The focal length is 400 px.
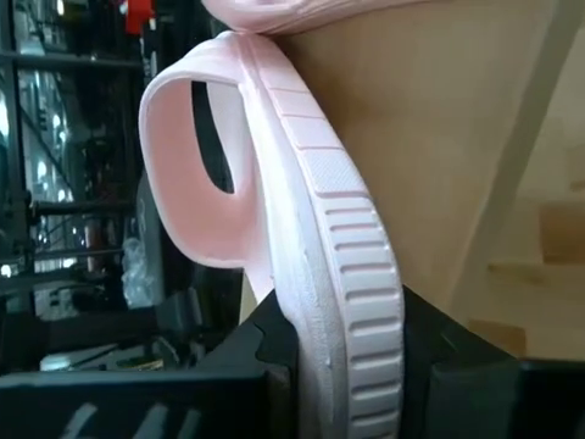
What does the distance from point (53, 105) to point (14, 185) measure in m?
0.76

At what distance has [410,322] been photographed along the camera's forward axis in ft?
0.24

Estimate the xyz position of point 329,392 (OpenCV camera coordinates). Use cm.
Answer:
(0.6, 3.0, 6.7)

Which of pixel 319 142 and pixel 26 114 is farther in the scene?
pixel 26 114

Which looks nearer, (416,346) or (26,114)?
(416,346)

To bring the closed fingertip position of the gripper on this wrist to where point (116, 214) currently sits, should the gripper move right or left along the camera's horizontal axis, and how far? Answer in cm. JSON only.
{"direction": "left", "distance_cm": 68.4}

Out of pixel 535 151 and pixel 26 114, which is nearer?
pixel 535 151

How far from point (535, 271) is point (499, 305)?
0.04 m

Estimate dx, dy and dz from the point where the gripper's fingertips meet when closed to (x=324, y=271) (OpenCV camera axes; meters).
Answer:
(-0.007, -0.009, -0.035)

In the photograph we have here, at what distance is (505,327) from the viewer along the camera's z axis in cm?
28.2

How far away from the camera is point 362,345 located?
7.0 centimetres

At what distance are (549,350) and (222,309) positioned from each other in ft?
1.61

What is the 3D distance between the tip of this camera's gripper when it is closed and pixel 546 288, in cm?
21.1

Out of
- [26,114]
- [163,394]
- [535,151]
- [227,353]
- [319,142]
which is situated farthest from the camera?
[26,114]

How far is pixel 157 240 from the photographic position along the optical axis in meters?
1.04

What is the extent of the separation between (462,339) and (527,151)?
0.777 feet

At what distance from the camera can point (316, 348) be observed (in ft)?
0.23

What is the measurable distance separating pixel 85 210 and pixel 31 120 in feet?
8.26

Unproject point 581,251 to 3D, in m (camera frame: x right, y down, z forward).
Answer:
(0.173, 0.019, 0.231)

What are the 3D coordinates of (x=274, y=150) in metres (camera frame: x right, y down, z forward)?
(-0.004, -0.015, 0.086)

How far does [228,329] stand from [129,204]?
41.87 inches

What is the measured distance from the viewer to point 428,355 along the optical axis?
6.2 cm

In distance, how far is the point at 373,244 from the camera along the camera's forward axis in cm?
7.8

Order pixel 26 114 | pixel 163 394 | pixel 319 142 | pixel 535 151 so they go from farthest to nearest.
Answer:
pixel 26 114
pixel 535 151
pixel 319 142
pixel 163 394

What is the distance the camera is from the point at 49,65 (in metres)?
3.36

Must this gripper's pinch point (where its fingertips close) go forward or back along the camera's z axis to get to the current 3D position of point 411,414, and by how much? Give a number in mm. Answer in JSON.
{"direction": "back", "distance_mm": 43}

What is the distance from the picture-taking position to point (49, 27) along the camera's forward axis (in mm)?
3345
